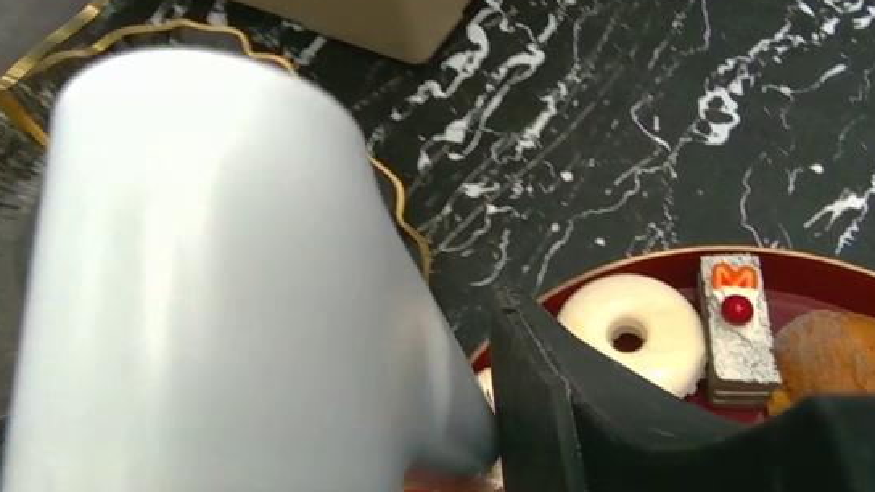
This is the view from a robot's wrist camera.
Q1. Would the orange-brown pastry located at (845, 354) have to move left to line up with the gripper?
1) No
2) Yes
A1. 2

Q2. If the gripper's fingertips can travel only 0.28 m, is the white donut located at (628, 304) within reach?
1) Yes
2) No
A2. 1

